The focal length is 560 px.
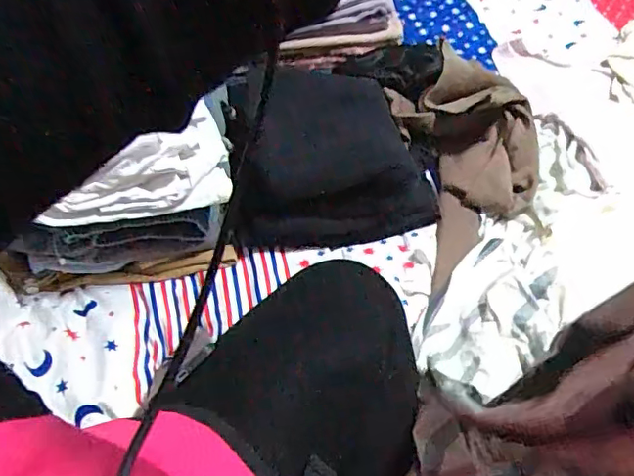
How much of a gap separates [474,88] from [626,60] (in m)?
0.419

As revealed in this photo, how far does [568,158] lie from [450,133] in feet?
0.580

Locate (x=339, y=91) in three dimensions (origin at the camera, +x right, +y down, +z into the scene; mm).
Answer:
(35, -230, 875)

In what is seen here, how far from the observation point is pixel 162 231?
27.43 inches

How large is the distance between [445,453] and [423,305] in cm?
22.6

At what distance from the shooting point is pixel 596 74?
1.083 m

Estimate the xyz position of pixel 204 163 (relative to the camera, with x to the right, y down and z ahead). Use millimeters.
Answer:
(-136, -91, 678)

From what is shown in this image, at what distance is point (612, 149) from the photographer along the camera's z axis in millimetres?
957

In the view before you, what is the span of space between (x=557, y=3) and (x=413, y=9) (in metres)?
0.330

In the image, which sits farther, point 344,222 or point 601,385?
point 344,222

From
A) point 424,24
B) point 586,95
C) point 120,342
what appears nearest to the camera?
point 120,342

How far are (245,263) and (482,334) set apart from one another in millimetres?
328

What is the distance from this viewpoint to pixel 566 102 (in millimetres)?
1085

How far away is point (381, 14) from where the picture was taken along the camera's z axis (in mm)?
964

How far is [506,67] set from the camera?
1152 mm

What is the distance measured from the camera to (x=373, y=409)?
0.541 m

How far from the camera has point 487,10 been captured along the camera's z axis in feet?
3.872

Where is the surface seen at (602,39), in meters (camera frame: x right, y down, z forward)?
(0.597, -0.415, 1.167)

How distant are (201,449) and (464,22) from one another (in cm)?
106.7

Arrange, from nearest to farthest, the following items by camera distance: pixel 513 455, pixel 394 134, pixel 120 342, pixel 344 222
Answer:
pixel 513 455 < pixel 120 342 < pixel 344 222 < pixel 394 134

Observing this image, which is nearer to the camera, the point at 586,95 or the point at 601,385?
the point at 601,385

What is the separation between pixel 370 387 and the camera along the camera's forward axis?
1.812 ft

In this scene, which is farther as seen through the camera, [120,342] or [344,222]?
[344,222]
